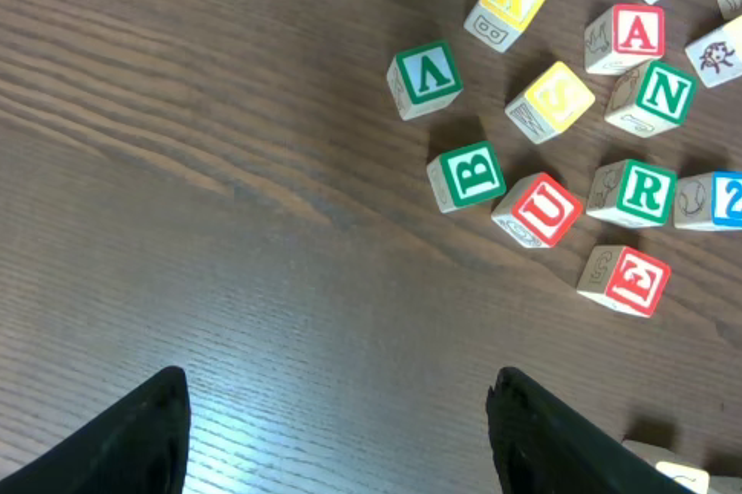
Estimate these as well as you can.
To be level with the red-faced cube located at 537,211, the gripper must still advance 16.9 centimeters.
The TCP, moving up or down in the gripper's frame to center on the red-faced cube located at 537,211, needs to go 4.0 centimeters down.
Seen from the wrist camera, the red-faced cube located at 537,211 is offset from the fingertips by 10.8 centimeters to the right.
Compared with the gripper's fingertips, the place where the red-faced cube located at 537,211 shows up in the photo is higher.
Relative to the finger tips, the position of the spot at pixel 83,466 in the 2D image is lower.
